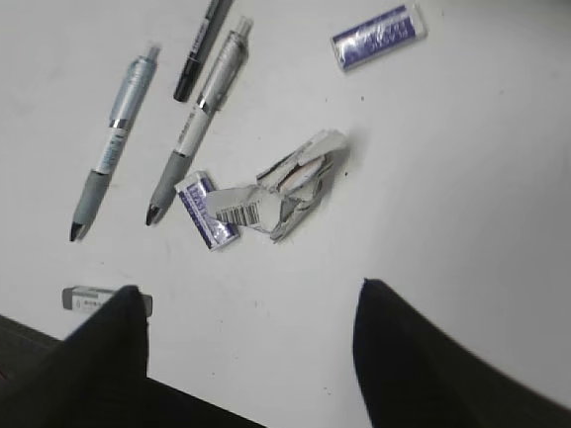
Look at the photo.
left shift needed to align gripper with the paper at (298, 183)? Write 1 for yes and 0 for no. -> 0
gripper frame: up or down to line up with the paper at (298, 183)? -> down
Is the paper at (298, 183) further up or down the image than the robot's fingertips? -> up
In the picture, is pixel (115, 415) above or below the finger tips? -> below
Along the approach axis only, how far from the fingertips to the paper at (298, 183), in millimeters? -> 163
